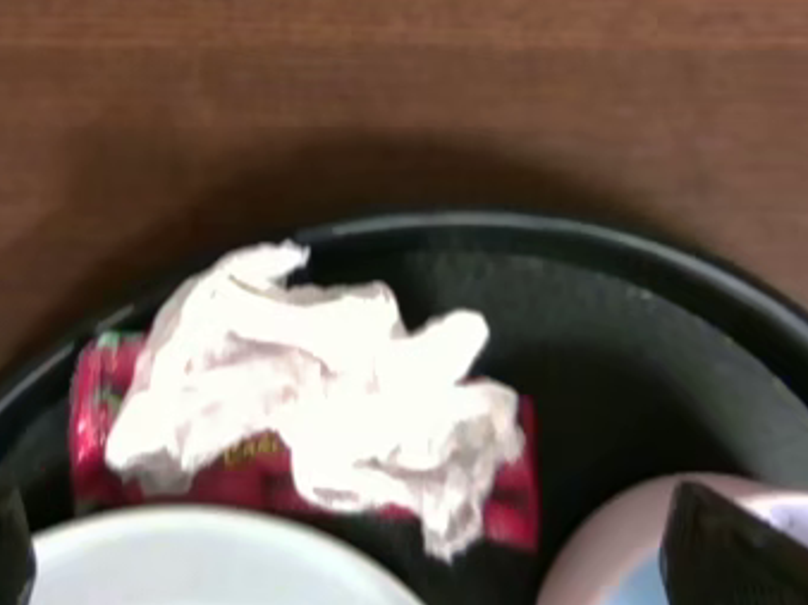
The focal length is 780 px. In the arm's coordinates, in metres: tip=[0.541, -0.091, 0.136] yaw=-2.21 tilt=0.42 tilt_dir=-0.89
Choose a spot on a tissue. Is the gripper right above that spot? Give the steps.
Tissue: pixel (304, 383)
Going straight down, the gripper lands at: (305, 362)
Offset right in the image ≈ 0.000 m
Offset up in the image ≈ -0.006 m
Image right, in the arm's axes = (cos(yaw), sin(yaw)) = (cos(-2.21), sin(-2.21)) = (-0.597, -0.803)
Image up, in the arm's axes = (-sin(yaw), cos(yaw)) = (0.803, -0.597)
Move = offset right × image right + offset up × image up = 0.000 × (-0.597, -0.803) + (-0.006) × (0.803, -0.597) = (-0.005, 0.004) m
Target = tip + move = (0.541, -0.091) + (-0.005, 0.004) = (0.536, -0.087) m
Length of the move = √((-0.005)² + 0.004²) = 0.006 m
Lined up (within 0.02 m)? 0.006 < 0.02, so yes
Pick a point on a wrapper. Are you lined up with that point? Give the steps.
Wrapper: pixel (96, 431)
Going straight down, the gripper lands at: (305, 362)
Offset right in the image ≈ -0.056 m
Offset up in the image ≈ -0.020 m
Image right, in the arm's axes = (cos(yaw), sin(yaw)) = (cos(-2.21), sin(-2.21)) = (-0.597, -0.803)
Image up, in the arm's axes = (-sin(yaw), cos(yaw)) = (0.803, -0.597)
Move = offset right × image right + offset up × image up = -0.056 × (-0.597, -0.803) + (-0.020) × (0.803, -0.597) = (0.017, 0.057) m
Target = tip + move = (0.541, -0.091) + (0.017, 0.057) = (0.558, -0.034) m
Length of the move = √(0.017² + 0.057²) = 0.059 m
Lined up (within 0.02 m)? 0.059 ≥ 0.02, so no
